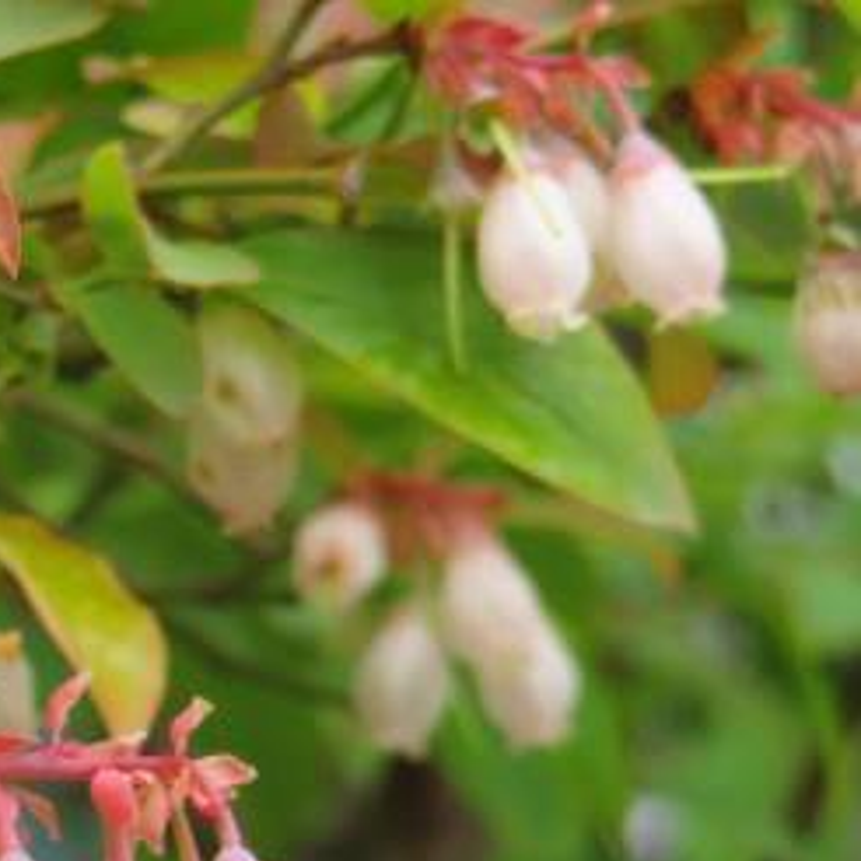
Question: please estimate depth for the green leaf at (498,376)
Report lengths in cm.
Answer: 24.4 cm from the camera.

